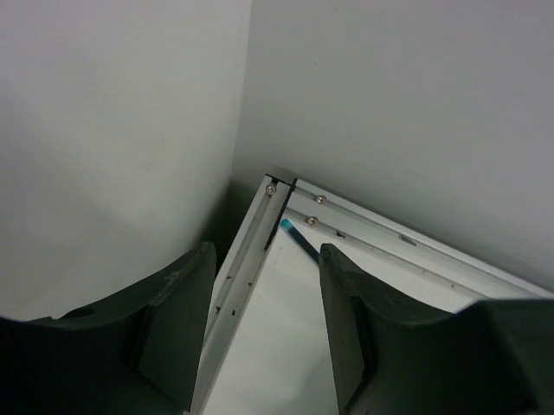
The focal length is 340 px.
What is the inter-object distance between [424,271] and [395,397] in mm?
362

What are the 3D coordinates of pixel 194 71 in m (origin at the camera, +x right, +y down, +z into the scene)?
(-0.056, -0.093, 0.222)

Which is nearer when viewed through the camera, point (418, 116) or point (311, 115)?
point (418, 116)

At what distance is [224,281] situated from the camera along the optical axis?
0.375 m

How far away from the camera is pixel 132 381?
0.224 feet

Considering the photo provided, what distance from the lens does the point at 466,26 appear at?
0.217 metres

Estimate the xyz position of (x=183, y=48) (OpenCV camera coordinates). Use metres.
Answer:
(-0.056, -0.095, 0.196)

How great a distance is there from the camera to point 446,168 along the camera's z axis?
0.334 meters

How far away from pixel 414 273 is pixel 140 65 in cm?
33.0

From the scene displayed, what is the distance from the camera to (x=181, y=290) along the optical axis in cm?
9.9

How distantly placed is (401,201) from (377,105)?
0.150 m

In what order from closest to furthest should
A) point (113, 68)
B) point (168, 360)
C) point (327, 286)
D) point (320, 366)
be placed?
1. point (168, 360)
2. point (327, 286)
3. point (113, 68)
4. point (320, 366)

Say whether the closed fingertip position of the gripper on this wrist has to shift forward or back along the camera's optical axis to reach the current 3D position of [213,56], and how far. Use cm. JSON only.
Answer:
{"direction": "forward", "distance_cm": 9.0}

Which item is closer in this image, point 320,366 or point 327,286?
point 327,286

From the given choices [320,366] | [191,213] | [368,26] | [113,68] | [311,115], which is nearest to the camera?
[113,68]

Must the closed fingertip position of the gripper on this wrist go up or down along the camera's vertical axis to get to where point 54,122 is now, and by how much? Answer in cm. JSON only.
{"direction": "up", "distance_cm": 5.1}

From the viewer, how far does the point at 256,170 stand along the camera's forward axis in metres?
0.473

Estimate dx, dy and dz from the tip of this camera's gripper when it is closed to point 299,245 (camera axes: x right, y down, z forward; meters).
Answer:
(0.026, 0.019, 0.205)

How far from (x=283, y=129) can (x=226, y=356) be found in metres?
0.240

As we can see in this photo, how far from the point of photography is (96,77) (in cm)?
13.9

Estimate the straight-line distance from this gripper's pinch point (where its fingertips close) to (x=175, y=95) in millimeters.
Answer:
126

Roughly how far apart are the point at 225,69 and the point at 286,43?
0.055 metres

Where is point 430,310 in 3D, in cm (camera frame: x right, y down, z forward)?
(3.2, 2.1, 7.2)

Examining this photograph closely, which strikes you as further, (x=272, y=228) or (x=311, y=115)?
(x=272, y=228)

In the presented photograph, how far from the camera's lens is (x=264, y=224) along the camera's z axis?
0.406 metres

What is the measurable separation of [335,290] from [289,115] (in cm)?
28.0

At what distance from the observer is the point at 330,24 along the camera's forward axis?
0.250 meters
